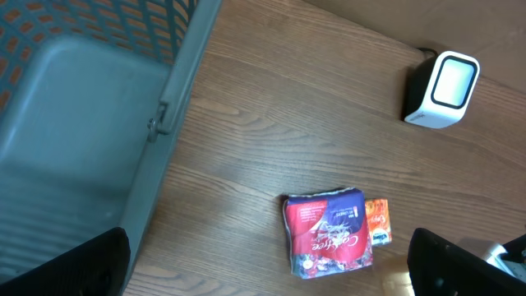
**Question:** how far from the orange pack are the gripper tips right now
**Answer:** 16 inches

